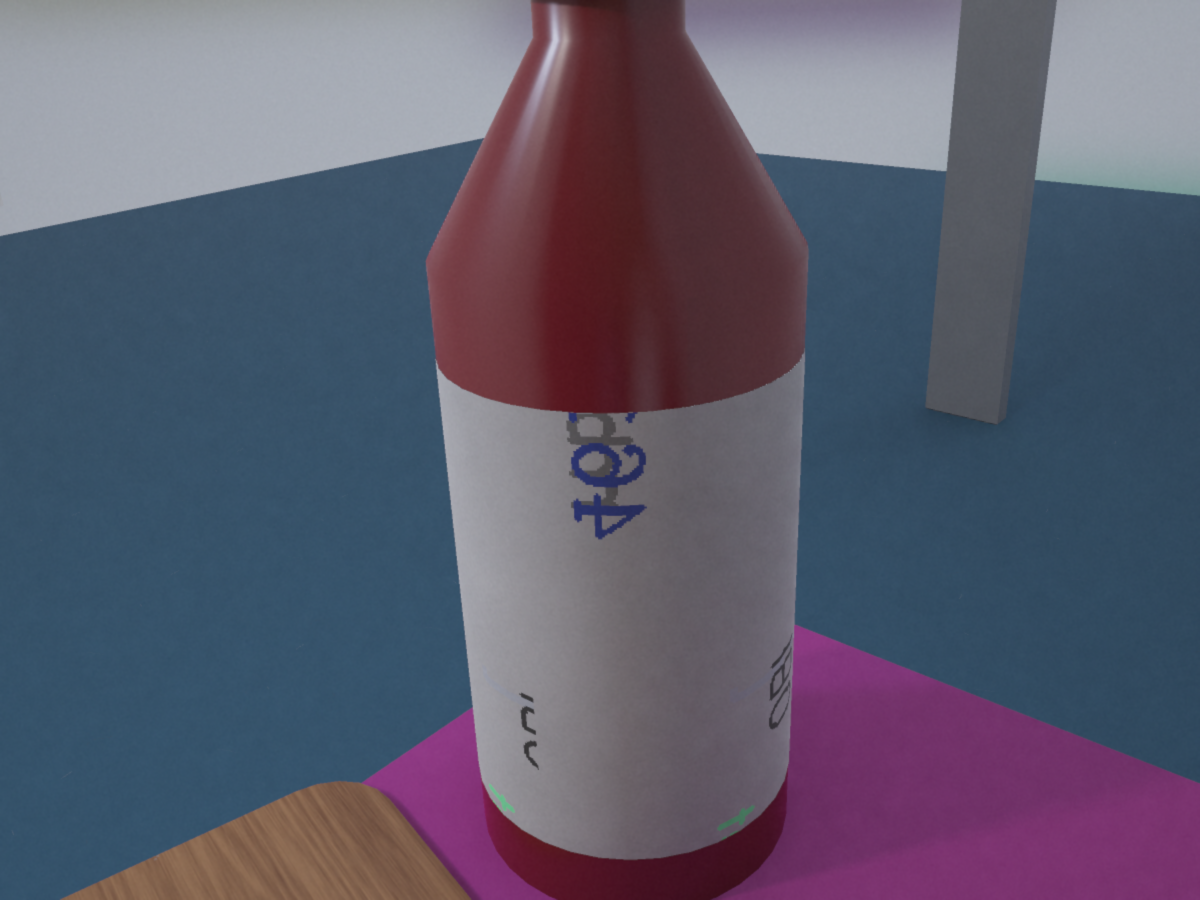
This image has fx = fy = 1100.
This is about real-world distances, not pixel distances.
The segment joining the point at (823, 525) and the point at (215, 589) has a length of 0.97 meters.
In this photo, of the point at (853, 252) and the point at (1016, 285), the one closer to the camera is the point at (1016, 285).
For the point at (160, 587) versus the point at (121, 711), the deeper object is the point at (160, 587).
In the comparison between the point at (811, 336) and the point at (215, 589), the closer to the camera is the point at (215, 589).
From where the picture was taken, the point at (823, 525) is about 1.82 meters away.
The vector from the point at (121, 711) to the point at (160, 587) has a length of 0.32 meters.
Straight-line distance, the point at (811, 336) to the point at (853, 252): 0.81 meters.
